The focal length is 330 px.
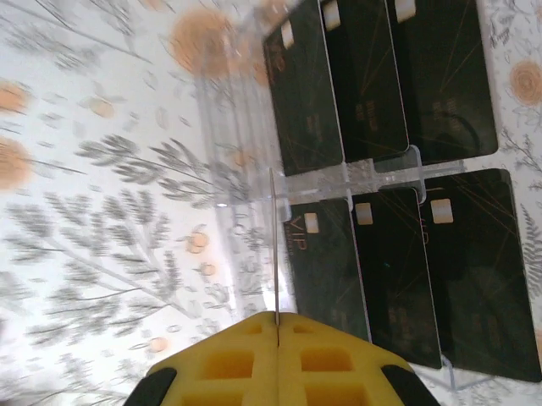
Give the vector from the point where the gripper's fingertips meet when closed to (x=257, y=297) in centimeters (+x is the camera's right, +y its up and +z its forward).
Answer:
(-1.2, -2.8, 12.8)

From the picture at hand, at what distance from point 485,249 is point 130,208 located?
0.620 ft

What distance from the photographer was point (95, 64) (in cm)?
19.8

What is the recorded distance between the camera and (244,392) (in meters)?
0.058

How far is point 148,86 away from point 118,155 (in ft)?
0.154

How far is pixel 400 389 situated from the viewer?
5.6 cm

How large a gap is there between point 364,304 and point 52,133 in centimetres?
19.9

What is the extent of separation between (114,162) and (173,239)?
0.192ft

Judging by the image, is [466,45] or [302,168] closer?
[466,45]

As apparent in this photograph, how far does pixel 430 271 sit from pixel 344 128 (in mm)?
81

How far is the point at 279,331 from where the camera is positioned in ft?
0.254

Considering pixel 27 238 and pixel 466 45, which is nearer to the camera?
pixel 466 45

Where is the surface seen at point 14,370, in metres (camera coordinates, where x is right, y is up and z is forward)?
(-0.144, -0.094, 0.183)

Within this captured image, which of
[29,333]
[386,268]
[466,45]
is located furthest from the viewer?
[29,333]

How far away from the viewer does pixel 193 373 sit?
0.062 metres

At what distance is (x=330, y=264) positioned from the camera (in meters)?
0.175

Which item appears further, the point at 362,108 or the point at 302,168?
the point at 302,168

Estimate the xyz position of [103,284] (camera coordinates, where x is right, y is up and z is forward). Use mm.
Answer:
(-101, -49, 196)

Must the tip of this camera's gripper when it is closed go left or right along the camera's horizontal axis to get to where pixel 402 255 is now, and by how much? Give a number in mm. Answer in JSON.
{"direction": "right", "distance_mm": 60}

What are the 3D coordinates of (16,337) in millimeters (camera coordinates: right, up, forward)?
(-144, -75, 183)

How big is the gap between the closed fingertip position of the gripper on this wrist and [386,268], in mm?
88

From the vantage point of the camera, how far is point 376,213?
0.163m

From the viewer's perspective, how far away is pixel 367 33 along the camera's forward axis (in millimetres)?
151

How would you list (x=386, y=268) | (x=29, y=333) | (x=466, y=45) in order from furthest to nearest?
(x=29, y=333) > (x=386, y=268) > (x=466, y=45)

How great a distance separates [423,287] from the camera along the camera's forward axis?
151 mm

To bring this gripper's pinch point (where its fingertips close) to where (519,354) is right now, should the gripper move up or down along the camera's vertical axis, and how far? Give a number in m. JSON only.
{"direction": "down", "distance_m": 0.028}

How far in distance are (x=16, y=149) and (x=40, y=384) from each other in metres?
0.134
